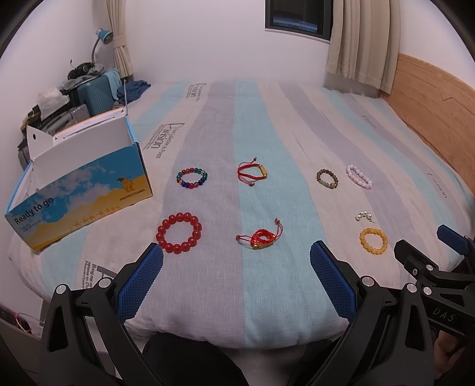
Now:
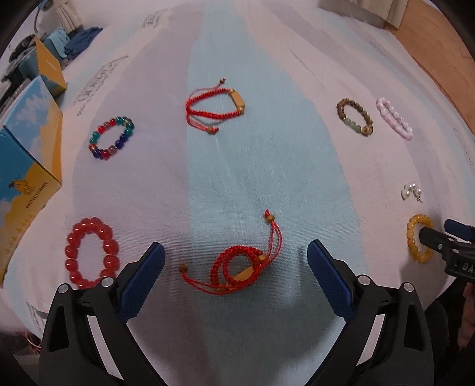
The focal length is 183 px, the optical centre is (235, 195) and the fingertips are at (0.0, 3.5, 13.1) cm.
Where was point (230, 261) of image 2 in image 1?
[259, 235]
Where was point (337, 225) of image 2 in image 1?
[310, 228]
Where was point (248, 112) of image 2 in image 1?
[269, 177]
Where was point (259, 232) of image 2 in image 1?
[272, 227]
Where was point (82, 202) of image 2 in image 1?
[174, 206]
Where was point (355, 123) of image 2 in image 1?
[325, 182]
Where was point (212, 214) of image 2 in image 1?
[250, 218]
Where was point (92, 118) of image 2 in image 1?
[173, 164]
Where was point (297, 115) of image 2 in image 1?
[293, 179]
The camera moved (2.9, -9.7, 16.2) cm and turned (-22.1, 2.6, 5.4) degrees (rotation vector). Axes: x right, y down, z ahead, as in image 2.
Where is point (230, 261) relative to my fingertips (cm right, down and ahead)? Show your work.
In image 1: (259, 235)
Lens distortion: small
With the camera's turn undone = (259, 235) rotated by (22.1, -2.6, -5.4) degrees = (251, 162)
Shift in y = 162 - 261 = -99 px
Pixels from centre = 162 - 195 = -33 px
Depth = (focal length * move down - pixels from centre * move ahead) / shift = (183 * (-9.7) - (-33) * 16.2) / (-99) = (-1775.1 - (-534.6)) / (-99) = -1240.5 / (-99) = 12.5 cm
Right of the camera ≈ -0.4 cm
Down from the camera ≈ 4.8 cm
Offset = (right, down, depth) - fingertips = (-0.4, 4.8, 12.5) - (0.0, 3.5, 13.1) = (-0.4, 1.3, -0.6) cm
Between the fingers? maybe
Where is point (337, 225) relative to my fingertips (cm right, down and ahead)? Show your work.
In image 1: (310, 228)
Lens distortion: noticeable, but triangulation still works here
With the camera's turn undone = (310, 228) rotated by (22.1, -2.6, -5.4) degrees = (301, 150)
Shift in y = 150 - 225 = -75 px
Pixels from centre = 150 - 195 = -45 px
Depth = (focal length * move down - pixels from centre * move ahead) / shift = (183 * (-9.7) - (-45) * 16.2) / (-75) = (-1775.1 - (-729)) / (-75) = -1046.1 / (-75) = 13.9 cm
Right of the camera ≈ 8.7 cm
Down from the camera ≈ 2.6 cm
Offset = (right, down, depth) - fingertips = (8.7, 2.6, 13.9) - (0.0, 3.5, 13.1) = (8.7, -0.9, 0.8) cm
Between the fingers? no
